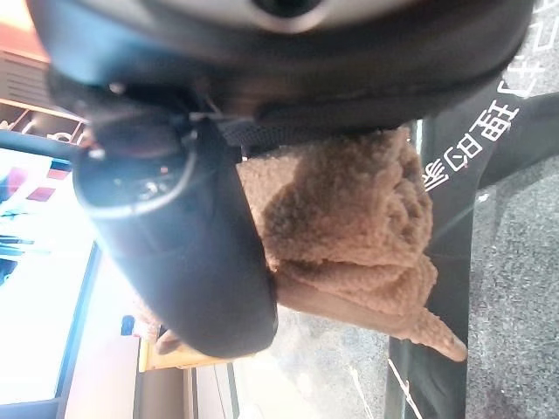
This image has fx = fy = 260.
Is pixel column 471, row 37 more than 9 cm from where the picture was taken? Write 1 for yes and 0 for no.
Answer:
0
